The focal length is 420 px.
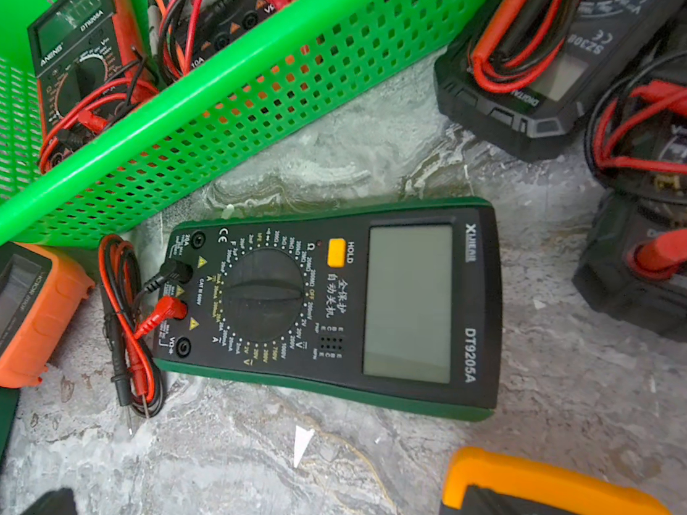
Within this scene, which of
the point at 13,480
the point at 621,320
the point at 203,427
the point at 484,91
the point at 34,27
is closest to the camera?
the point at 621,320

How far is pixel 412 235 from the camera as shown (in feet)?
0.637

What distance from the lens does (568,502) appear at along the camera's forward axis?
0.150 meters

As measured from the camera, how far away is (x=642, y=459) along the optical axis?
0.574 ft

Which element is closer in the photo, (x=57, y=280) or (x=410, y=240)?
(x=410, y=240)

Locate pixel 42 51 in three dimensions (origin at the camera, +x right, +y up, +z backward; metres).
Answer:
(-0.231, 0.148, -0.291)

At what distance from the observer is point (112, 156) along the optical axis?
0.529 ft

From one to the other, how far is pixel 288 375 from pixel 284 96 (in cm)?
12.7

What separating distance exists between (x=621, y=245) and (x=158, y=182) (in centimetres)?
21.2

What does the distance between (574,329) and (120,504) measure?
25.3 centimetres

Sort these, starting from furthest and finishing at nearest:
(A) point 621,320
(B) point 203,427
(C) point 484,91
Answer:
(B) point 203,427, (C) point 484,91, (A) point 621,320

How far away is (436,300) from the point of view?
0.185m

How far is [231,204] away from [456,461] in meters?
0.180

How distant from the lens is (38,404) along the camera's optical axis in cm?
25.5

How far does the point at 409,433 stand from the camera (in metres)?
0.196

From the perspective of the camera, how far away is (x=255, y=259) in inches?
8.31

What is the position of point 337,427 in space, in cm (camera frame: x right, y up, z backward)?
(-0.4, -7.9, -20.4)

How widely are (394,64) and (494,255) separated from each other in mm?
108

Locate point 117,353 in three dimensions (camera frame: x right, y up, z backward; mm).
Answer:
(-131, -52, -220)

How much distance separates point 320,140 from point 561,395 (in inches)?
6.69

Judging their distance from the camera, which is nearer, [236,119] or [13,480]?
[236,119]

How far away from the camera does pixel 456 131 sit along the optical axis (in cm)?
23.0
